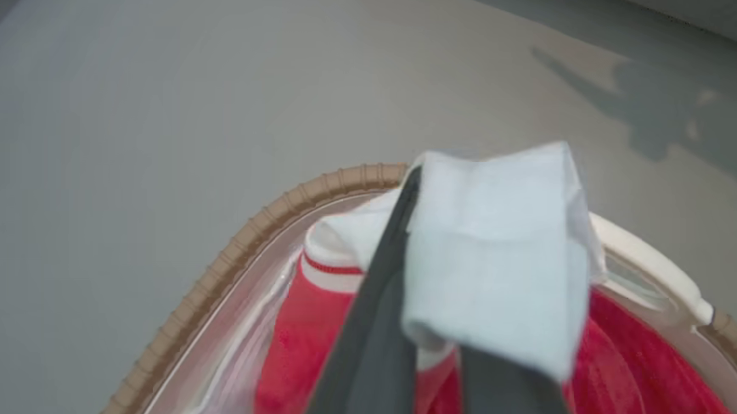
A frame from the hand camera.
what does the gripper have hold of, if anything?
it's holding a folded piece of white fabric.
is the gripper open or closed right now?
it looks mostly closed, with its fingers pinched around something.
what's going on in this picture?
a dark gripper holds a piece of white fabric over a rounded basket with a tan rim and red and white cloth inside, against a plain grey surface with a shadow on it.
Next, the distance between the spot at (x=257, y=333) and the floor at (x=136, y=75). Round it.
Roughly 29 cm
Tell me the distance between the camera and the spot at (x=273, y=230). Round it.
Roughly 18 cm
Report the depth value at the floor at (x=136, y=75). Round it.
Roughly 38 cm
